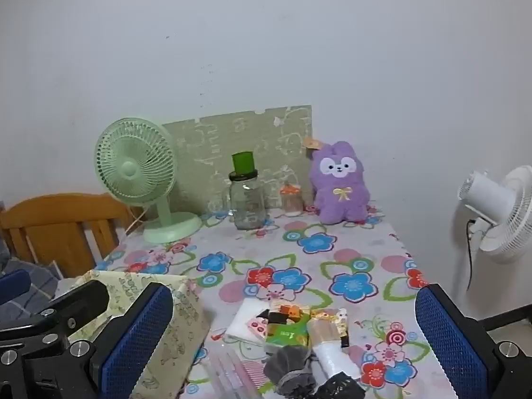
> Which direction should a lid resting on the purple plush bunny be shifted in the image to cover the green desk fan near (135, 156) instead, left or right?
left
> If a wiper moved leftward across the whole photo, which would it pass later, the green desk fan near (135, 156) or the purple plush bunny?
the green desk fan
